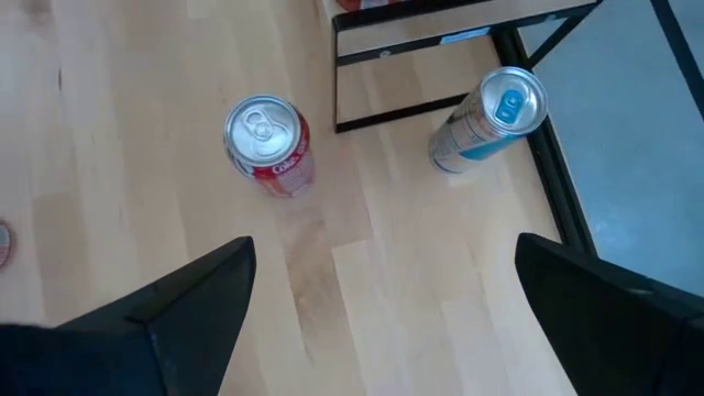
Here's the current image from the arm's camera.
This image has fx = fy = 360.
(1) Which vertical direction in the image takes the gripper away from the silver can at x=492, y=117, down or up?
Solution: Down.
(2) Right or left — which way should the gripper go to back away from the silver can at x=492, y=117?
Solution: Left.
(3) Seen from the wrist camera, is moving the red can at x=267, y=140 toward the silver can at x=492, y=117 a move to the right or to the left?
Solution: Right.
